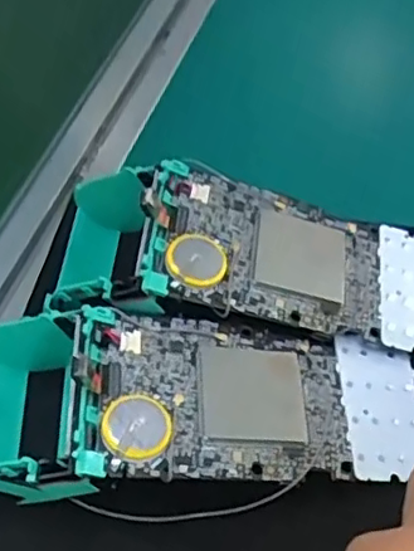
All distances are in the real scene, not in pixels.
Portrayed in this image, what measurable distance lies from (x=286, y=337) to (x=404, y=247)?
0.08 meters

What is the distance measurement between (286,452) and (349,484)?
0.03m

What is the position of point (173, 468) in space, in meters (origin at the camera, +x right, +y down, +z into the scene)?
(-0.012, 0.067, 0.248)

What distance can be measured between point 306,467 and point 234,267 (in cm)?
8.6

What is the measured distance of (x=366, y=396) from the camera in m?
0.28

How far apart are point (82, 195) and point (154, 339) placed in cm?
9.1

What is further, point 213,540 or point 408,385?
point 408,385

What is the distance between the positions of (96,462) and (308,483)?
0.257 ft

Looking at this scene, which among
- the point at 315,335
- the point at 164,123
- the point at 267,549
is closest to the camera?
the point at 267,549

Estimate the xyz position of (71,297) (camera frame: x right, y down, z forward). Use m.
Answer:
(-0.055, 0.009, 0.297)

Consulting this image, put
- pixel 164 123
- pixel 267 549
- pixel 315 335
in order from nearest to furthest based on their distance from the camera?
pixel 267 549 → pixel 315 335 → pixel 164 123

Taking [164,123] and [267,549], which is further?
[164,123]

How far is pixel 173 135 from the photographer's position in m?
0.70

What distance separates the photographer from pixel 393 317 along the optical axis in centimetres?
30.5

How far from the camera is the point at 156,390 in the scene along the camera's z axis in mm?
265

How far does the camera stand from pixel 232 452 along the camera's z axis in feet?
0.84

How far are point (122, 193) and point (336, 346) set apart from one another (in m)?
0.12

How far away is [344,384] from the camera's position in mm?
284

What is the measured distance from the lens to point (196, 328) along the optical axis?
286mm

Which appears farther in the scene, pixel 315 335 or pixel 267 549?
pixel 315 335

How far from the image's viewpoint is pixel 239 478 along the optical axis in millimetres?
251

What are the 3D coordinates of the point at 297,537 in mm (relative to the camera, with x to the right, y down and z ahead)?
(33, 96, 254)

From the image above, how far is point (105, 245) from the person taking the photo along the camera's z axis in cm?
34.6
